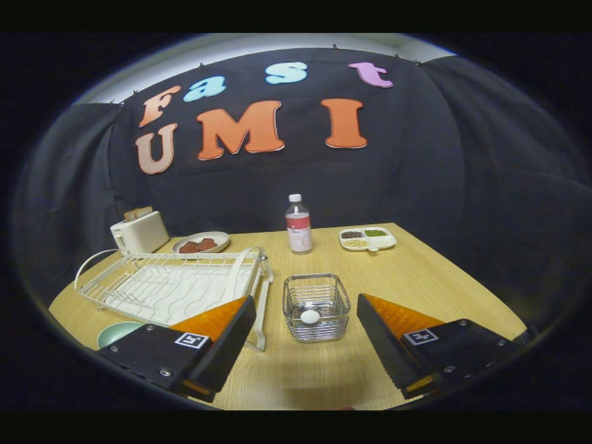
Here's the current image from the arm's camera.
### From the camera, how far is the wooden table seen at (442, 289)? Answer in centimeters.
29.2 cm

### Compute the depth of the white divided tray seen at (368, 238) in camera coordinates. Answer in centimeters.
54.4 cm

### How much distance separates the camera from the shallow dish seen at (202, 241)? Answer in centimeters.
62.3 cm

